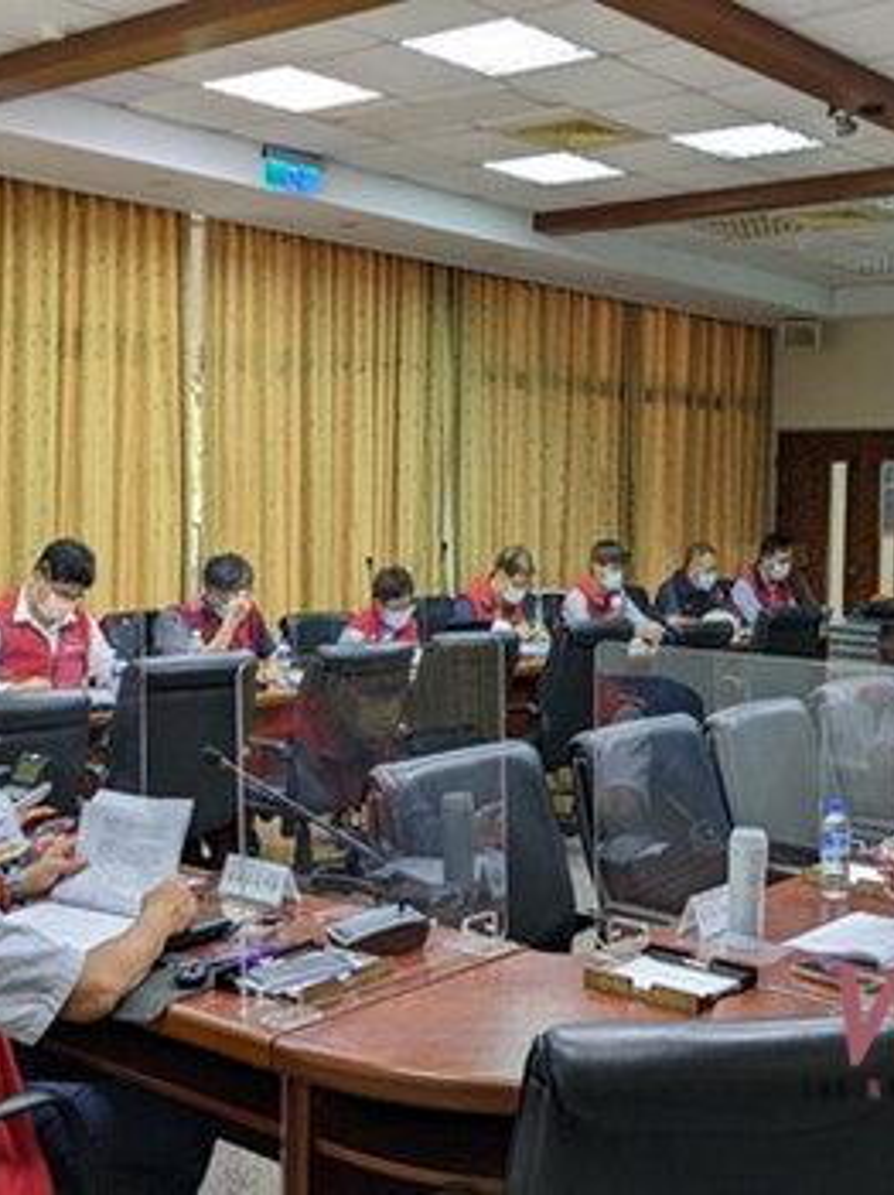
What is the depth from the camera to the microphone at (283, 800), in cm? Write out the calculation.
Edges: (205, 757), (383, 865)
True span parallel to the image plane ≈ 39.9 cm
Span in the image = √((383 − 205)² + (865 − 757)²) = 208 px
Focal length ≈ 1530 px
Distance = focal length × true span / span in the image = 1530 × 39.9 / 208 = 293.5 cm
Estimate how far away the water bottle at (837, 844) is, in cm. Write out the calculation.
Edges: (839, 798), (831, 901)
True span parallel to the image plane ≈ 20.9 cm
Span in the image = √((839 − 831)² + (901 − 798)²) = 103 px
Distance = focal length × true span / span in the image = 1530 × 20.9 / 103 = 310.5 cm
